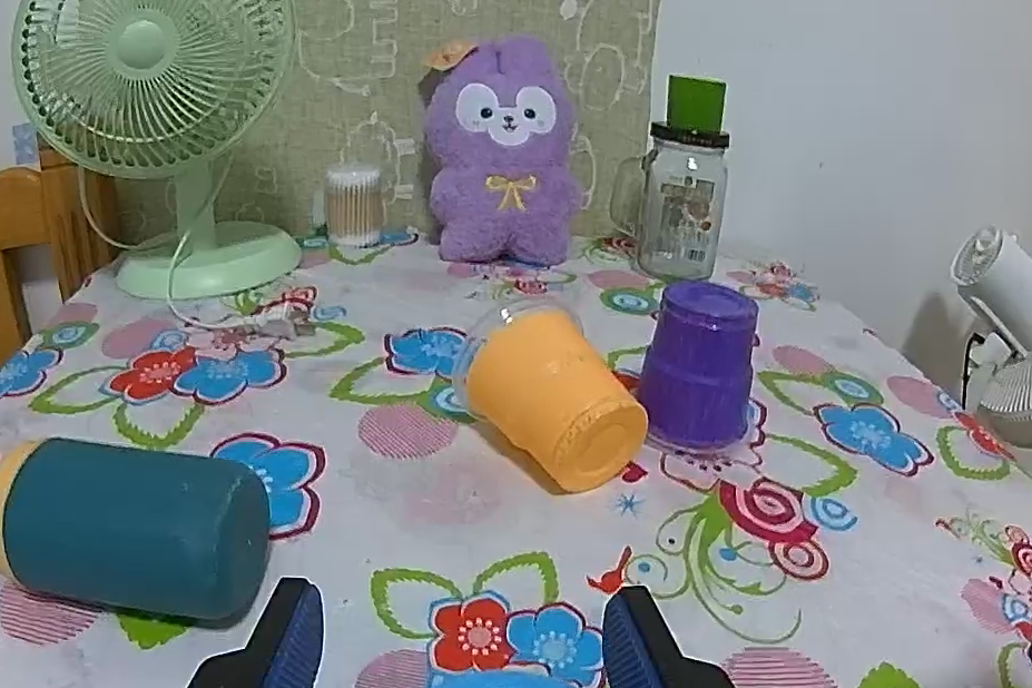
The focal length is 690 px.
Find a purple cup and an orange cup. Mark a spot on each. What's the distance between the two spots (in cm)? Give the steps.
Purple cup: pixel (703, 365), depth ≈ 33.5 cm
Orange cup: pixel (558, 401), depth ≈ 30.8 cm
Difference across the image ≈ 8.2 cm
Depth difference = 33.5 − 30.8 = 2.7 cm
Total distance = √(difference across the image² + depth difference²) = √(8.2² + 2.7²) = 8.6 cm
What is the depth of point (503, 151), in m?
0.572
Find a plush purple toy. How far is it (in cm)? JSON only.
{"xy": [501, 158], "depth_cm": 57.3}
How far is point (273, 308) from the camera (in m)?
0.516
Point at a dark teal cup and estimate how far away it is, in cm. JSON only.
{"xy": [134, 526], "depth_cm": 22.4}
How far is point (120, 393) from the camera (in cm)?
39.6
